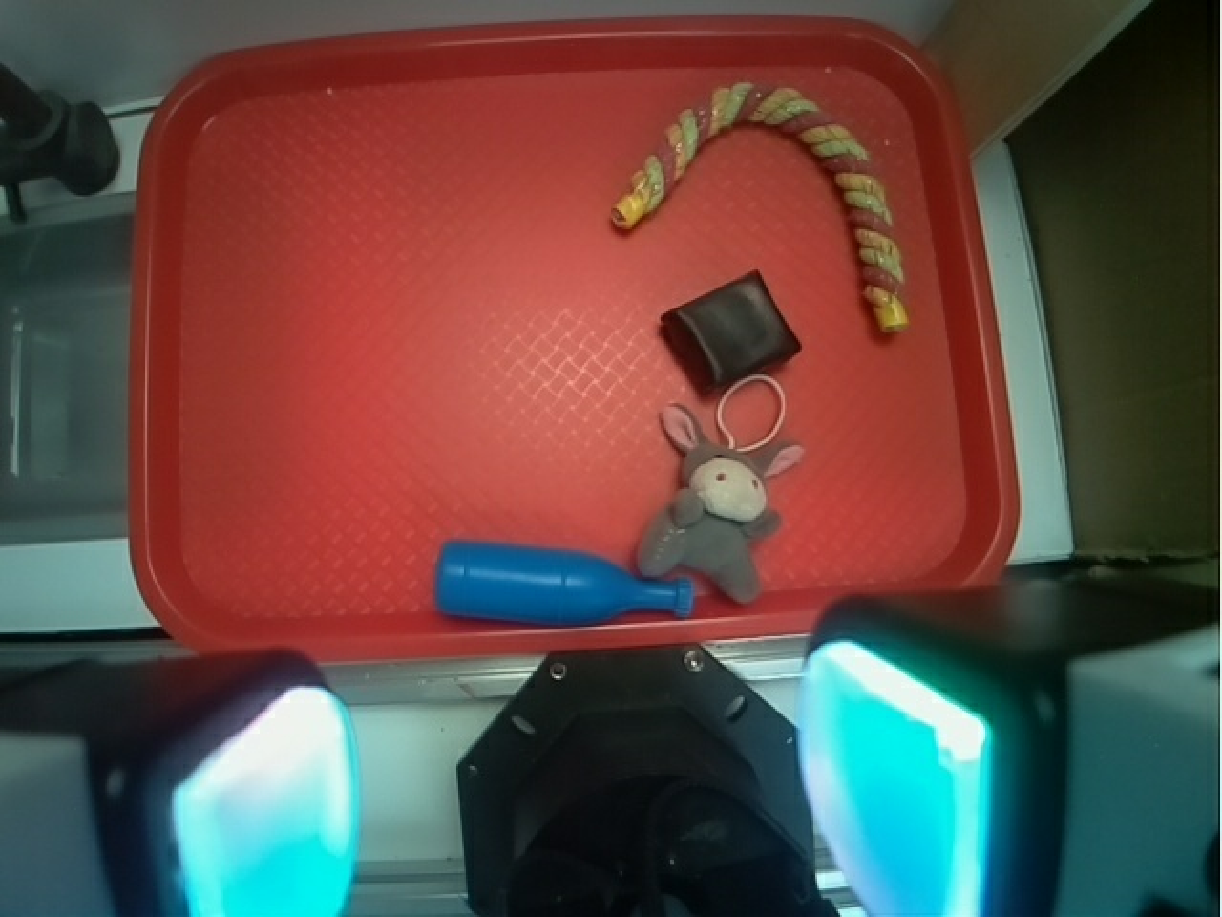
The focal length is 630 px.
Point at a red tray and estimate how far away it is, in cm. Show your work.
Pixel: (380, 308)
Endpoints: (131, 357), (991, 315)
Apparent size = sqrt((991 - 131)**2 + (357 - 315)**2) = 861 px
True size ~ 41.0 cm
Depth = focal length * true size / apparent size = 630 * 41.0 / 861 = 30.0 cm
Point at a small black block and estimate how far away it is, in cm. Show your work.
Pixel: (728, 327)
Endpoints: (682, 357), (780, 310)
Apparent size = sqrt((780 - 682)**2 + (357 - 310)**2) = 109 px
True size ~ 4.9 cm
Depth = focal length * true size / apparent size = 630 * 4.9 / 109 = 28.3 cm
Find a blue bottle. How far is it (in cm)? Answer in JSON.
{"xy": [543, 585], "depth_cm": 26.9}
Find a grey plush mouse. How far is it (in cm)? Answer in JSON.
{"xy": [716, 512], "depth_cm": 26.5}
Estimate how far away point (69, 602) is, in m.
0.29
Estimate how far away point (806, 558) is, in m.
0.29
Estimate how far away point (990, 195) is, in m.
0.32
